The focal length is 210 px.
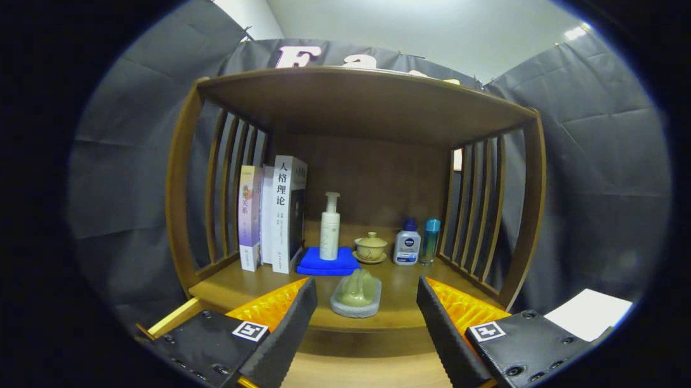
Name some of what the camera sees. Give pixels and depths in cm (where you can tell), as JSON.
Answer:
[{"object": "folded blue cloth", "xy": [327, 266], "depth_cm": 40.8}, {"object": "cabinet", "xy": [180, 216]}, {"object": "saucer", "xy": [369, 259], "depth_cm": 47.4}, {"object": "white sheet", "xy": [588, 313]}, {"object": "pulled-out drawer", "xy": [367, 381]}, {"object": "white pump bottle", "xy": [329, 229], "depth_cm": 46.3}]

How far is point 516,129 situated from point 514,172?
0.86m

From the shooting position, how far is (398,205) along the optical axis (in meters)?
0.56

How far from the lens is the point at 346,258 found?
455mm

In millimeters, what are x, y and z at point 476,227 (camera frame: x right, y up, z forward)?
(283, -85, 383)

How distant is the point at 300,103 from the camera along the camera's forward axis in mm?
330

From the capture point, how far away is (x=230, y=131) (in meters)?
0.36

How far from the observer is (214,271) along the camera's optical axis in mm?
322

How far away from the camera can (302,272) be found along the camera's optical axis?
15.49 inches

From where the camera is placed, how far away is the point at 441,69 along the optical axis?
1.12 m

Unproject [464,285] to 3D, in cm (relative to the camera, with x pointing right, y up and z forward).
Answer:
(24.3, -22.1, 34.1)

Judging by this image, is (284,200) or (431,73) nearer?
(284,200)

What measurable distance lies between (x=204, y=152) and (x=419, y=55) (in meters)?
1.57

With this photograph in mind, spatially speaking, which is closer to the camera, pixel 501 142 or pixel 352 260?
pixel 501 142

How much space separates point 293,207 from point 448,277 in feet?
1.27

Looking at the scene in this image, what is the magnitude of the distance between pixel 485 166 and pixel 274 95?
431mm

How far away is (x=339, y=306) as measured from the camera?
0.26 metres

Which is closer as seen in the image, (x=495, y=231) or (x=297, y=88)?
(x=297, y=88)
